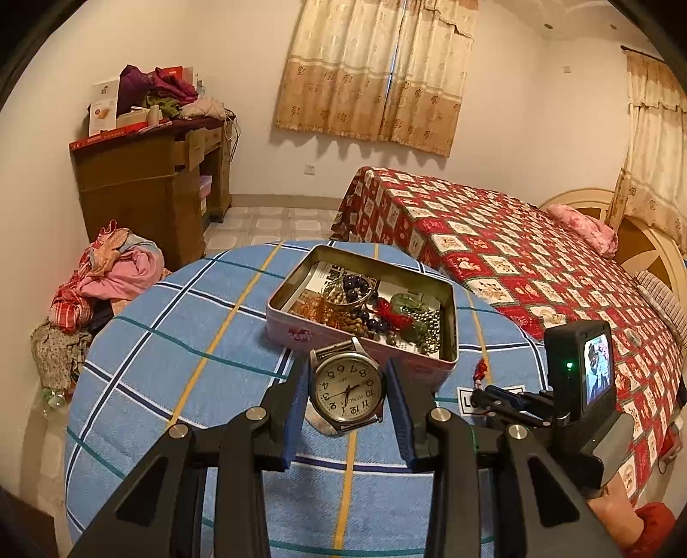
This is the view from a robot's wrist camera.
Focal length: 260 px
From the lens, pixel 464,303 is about 37.9 centimeters away.
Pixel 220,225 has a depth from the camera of 175.1 centimeters.
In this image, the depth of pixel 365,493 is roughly 16.6 centimeters.
